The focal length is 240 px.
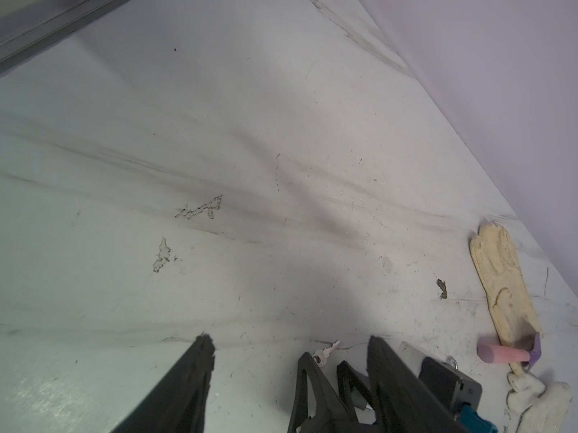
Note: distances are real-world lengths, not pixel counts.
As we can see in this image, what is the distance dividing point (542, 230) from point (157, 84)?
778 millimetres

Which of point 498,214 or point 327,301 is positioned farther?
point 498,214

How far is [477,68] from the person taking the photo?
40.0 centimetres

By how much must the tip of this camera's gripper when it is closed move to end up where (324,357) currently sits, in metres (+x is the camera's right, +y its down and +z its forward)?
(0.039, 0.100, 0.182)

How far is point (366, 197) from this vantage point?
341 millimetres

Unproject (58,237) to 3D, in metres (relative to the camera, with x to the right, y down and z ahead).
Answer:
(-0.181, 0.015, 0.195)

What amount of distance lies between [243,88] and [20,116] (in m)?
0.19

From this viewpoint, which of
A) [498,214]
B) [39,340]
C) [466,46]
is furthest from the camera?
[498,214]

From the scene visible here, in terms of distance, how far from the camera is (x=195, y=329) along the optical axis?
227 mm

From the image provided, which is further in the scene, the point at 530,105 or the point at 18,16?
the point at 530,105

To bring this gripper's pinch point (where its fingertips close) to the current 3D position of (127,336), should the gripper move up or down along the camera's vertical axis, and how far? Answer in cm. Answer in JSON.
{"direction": "down", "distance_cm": 4.3}

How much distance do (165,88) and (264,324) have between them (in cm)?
24.6

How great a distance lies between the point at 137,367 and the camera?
8.05 inches

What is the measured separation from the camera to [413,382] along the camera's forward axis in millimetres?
70

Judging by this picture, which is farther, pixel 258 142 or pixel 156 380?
pixel 258 142

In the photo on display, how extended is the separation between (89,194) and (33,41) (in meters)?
0.13

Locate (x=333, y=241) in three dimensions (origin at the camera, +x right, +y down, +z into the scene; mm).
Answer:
(56, 29, 306)

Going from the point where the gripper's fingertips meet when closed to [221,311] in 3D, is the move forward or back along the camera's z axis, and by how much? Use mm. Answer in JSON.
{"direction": "forward", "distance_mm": 144}

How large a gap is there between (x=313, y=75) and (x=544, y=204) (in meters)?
0.55

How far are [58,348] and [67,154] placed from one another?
0.467 ft

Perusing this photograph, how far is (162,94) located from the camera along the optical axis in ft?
0.80

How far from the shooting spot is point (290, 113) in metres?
0.31

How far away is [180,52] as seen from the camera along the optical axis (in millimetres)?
258

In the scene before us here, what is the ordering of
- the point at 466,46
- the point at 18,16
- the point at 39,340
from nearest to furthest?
the point at 39,340 < the point at 18,16 < the point at 466,46

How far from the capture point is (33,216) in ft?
0.63

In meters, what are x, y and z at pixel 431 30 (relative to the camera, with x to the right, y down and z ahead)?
(0.236, -0.289, 0.397)

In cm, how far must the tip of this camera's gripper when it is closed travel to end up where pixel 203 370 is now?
3.2
